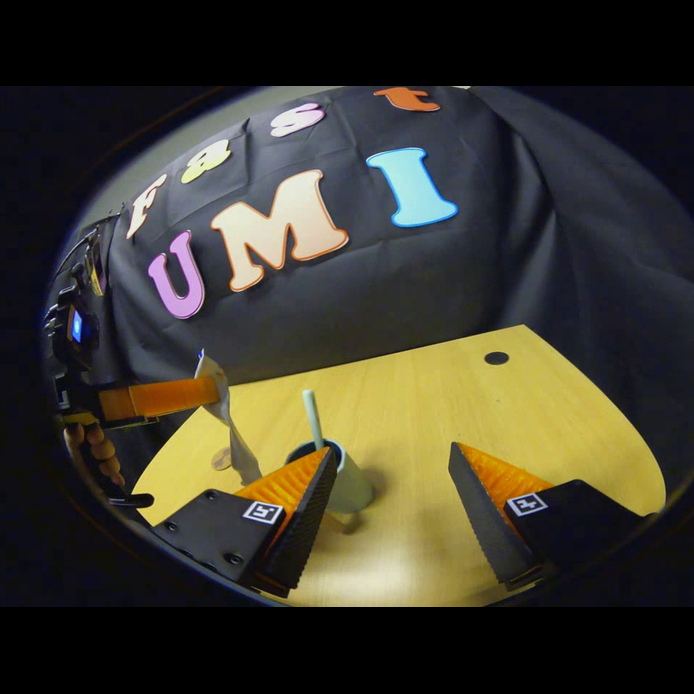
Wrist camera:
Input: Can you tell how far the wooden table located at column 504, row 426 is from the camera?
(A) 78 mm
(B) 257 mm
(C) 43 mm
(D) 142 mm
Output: (B) 257 mm
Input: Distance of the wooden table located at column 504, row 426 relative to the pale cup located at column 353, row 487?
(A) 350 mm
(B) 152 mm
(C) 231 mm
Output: (C) 231 mm
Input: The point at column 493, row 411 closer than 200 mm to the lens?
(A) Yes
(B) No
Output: (B) No
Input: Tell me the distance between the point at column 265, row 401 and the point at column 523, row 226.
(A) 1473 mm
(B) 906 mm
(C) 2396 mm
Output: (B) 906 mm
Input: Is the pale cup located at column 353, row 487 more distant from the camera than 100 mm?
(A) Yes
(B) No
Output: (A) Yes
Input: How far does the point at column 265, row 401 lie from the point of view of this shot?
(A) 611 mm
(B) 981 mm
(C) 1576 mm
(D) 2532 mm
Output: (A) 611 mm
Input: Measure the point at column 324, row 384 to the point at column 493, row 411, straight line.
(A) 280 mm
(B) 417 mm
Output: (B) 417 mm
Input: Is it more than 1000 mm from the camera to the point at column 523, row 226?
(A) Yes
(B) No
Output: (B) No
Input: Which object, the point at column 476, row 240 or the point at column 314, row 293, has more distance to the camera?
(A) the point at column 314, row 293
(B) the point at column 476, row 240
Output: (A) the point at column 314, row 293
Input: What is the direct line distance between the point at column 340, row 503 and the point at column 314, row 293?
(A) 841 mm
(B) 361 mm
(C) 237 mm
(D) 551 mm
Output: (D) 551 mm
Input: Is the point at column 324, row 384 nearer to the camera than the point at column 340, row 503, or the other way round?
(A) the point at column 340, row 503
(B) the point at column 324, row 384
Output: (A) the point at column 340, row 503
